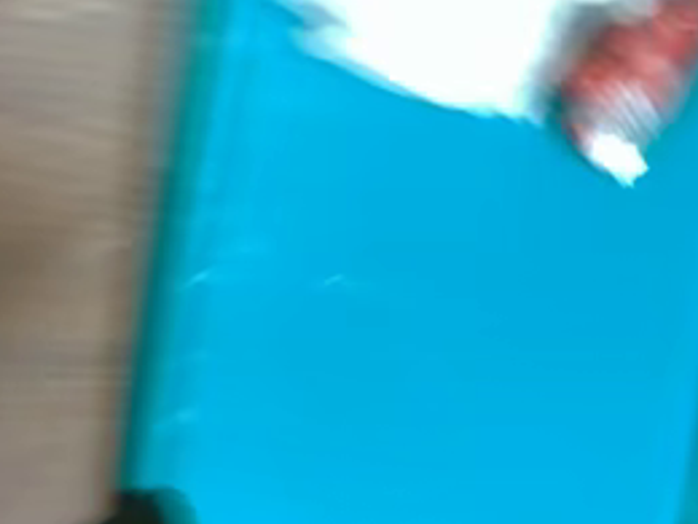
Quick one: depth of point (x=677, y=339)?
42.2 centimetres

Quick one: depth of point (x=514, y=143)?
35.5 centimetres

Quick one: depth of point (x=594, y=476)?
41.2 centimetres

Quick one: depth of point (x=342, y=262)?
33.0 centimetres

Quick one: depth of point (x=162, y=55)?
29.2 centimetres

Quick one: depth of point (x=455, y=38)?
30.9 centimetres

